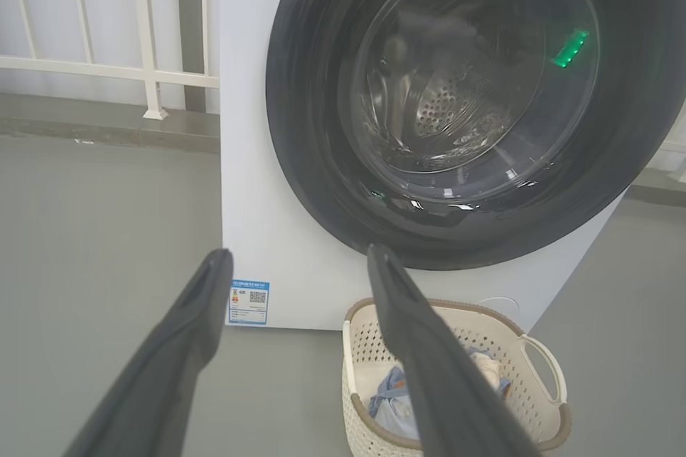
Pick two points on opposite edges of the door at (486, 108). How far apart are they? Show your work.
Real size: about 47.2 cm
Endpoints: (266, 108), (679, 108)
Size in the image = 679 - 266 = 413 px
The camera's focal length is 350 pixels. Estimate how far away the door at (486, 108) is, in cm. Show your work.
Distance from the camera = focal length * real size / size in the image = 350 * 47.2 / 413 = 40.0 cm
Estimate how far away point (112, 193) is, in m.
0.93
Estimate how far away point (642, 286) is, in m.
0.87
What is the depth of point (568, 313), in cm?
75.9
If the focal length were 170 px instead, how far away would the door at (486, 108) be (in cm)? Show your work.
Distance from the camera = focal length * real size / size in the image = 170 * 47.2 / 413 = 19.4 cm
